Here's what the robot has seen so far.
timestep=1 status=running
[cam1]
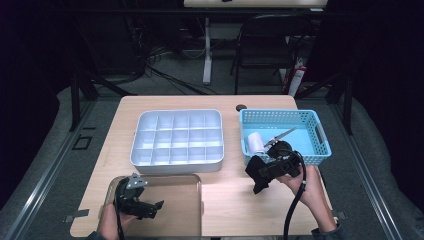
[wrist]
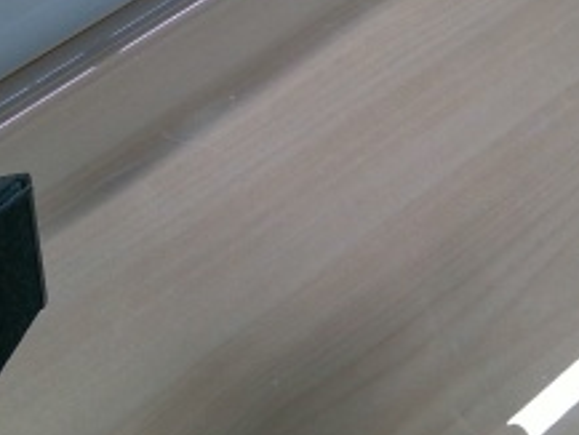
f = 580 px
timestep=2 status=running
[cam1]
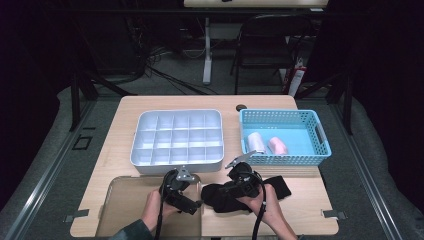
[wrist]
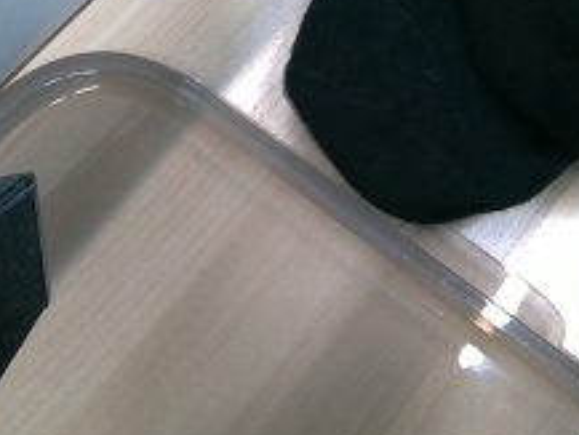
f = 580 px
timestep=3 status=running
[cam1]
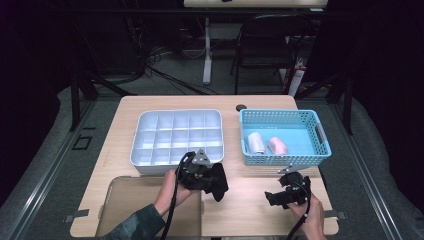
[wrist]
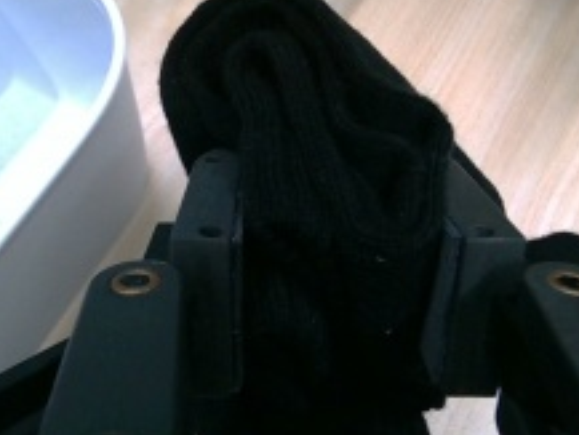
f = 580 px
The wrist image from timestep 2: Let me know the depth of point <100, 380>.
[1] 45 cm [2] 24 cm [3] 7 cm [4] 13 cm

4

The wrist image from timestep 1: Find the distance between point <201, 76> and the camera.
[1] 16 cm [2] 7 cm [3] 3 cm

1

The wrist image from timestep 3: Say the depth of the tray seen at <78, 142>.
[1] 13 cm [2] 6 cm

1

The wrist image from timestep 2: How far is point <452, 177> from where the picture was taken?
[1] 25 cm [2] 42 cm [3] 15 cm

3

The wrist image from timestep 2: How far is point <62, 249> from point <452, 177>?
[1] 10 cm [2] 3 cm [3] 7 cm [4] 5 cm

1

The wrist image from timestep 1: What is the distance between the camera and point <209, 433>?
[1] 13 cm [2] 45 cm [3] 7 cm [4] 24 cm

1

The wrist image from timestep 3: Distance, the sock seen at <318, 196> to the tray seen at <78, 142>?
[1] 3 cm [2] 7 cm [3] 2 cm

2

